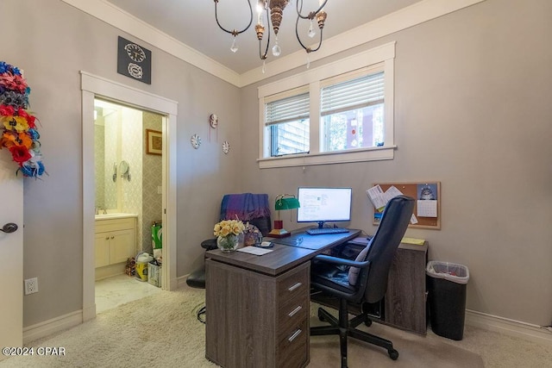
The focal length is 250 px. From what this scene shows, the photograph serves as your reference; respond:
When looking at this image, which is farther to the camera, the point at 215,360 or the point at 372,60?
the point at 372,60

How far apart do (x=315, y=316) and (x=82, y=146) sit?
8.52 ft

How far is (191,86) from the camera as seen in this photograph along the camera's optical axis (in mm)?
3100

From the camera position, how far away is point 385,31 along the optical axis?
2.49 meters

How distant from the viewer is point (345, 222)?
8.92ft

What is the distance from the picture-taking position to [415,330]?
199cm

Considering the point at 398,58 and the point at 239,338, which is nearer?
the point at 239,338

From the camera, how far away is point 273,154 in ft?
11.4

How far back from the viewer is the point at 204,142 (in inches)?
128

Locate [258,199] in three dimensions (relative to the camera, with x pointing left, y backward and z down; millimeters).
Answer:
(230, -3221, 202)

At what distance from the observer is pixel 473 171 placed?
209cm

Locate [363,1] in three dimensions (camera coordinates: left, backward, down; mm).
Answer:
(-807, -2277, -1685)

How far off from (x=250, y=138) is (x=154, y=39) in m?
1.62

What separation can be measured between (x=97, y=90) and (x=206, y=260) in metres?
1.89

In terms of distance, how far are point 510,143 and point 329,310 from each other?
208cm

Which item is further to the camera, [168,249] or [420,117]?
[168,249]

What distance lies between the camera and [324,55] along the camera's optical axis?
114 inches

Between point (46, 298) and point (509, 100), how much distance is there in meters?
4.03

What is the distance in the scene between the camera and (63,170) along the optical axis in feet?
6.82

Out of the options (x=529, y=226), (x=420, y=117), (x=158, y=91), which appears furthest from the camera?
(x=158, y=91)

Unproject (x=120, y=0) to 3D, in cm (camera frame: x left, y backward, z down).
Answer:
(143, -227, -169)

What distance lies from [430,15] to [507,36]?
634 millimetres

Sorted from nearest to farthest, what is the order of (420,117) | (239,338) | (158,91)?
(239,338), (420,117), (158,91)
